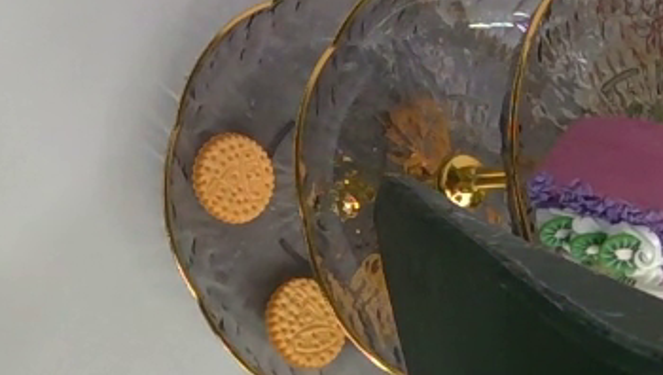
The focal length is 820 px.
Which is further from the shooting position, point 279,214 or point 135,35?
point 279,214

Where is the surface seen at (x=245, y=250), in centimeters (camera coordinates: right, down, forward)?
(-4.9, 3.5, 46.1)

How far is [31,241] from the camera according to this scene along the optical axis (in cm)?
40.9

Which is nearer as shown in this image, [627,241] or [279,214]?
[627,241]

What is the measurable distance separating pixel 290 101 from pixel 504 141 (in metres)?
0.24

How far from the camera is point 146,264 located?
0.44m

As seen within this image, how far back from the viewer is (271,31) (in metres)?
0.47

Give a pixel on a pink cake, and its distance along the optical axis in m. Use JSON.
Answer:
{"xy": [633, 201], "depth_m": 0.249}

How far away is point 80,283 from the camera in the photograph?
420 mm

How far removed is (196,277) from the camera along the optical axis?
0.45m

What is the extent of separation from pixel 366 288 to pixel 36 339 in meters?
0.19

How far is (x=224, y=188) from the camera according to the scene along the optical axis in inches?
17.58

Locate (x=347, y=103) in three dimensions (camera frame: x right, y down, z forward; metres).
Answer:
(0.005, -0.034, 0.330)

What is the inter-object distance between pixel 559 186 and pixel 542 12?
0.05m

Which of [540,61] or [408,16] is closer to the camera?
[540,61]

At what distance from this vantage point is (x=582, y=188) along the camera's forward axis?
25.4cm

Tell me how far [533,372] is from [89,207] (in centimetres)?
35.8

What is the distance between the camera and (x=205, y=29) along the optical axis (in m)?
0.46
